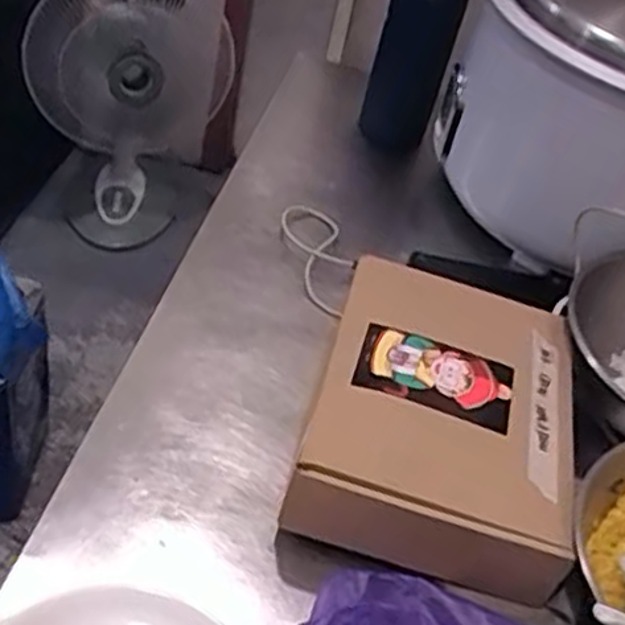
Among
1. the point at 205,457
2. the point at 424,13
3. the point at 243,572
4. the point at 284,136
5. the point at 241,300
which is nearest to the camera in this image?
the point at 243,572

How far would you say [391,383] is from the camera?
0.673m

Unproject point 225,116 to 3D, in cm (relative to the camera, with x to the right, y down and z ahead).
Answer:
(-21.9, -49.1, 221.2)

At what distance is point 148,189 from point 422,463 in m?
1.553

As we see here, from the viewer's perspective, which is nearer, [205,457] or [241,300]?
[205,457]

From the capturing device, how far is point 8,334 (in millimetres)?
1256

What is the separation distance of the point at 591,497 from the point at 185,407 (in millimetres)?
335

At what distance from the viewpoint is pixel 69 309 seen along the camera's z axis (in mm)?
1861

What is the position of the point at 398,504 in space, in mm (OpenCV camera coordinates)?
(59, 132, 601)

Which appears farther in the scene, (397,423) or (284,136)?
(284,136)

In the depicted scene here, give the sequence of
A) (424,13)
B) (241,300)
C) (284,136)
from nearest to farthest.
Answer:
(241,300)
(424,13)
(284,136)

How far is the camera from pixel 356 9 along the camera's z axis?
139.7 cm

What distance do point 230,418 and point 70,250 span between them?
1380 millimetres

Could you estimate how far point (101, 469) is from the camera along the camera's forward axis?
66.6 centimetres

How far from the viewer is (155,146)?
2071 mm

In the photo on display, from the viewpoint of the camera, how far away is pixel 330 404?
25.21 inches

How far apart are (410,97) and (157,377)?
49.5 cm

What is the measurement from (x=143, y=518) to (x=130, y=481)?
0.034 meters

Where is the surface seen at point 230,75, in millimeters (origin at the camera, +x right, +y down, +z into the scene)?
(-191, -552, 2055)

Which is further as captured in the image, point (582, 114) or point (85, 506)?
point (582, 114)

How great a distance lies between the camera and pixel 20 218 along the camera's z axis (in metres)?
2.039

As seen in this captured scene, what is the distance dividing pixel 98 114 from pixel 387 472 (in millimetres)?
1491

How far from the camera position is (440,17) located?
38.21 inches
